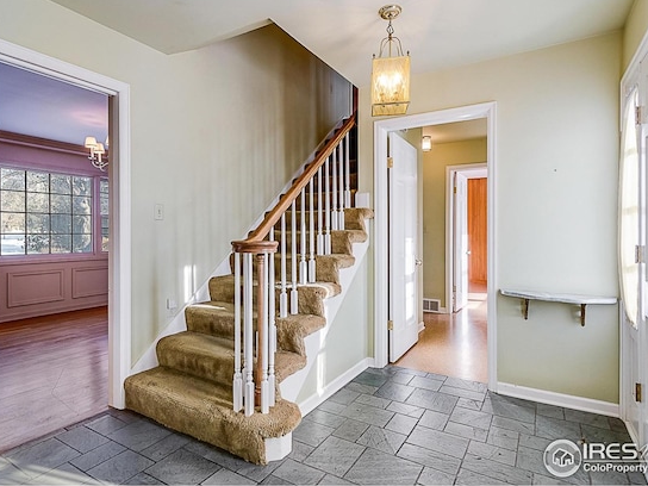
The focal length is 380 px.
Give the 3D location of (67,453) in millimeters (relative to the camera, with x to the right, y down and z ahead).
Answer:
(-1387, 1135, 1974)

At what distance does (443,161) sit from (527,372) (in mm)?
3646

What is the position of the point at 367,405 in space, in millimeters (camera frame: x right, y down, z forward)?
(295, 1122, 2613)

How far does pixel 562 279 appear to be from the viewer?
2668mm

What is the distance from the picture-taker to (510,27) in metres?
2.45

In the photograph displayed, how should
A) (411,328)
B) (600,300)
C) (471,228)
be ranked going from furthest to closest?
(471,228), (411,328), (600,300)

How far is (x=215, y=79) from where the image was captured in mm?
3226

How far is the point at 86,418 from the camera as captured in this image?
92.7 inches

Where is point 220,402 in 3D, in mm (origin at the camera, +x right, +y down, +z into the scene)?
(-593, 912, 2137)

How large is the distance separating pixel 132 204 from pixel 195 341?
105 centimetres

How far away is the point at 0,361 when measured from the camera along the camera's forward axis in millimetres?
3383

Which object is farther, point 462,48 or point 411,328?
point 411,328

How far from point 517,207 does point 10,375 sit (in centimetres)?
426

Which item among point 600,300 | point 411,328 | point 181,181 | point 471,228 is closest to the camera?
point 600,300

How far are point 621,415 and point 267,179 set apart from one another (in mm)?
3328

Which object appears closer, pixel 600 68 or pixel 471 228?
pixel 600 68

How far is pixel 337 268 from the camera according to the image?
2908 mm

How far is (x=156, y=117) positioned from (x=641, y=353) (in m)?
3.32

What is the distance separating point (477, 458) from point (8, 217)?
6.37 m

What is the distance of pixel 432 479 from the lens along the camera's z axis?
182cm

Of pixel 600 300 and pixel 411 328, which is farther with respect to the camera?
pixel 411 328

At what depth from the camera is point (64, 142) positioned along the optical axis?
5.56 metres

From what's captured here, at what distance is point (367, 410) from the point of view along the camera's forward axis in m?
2.54
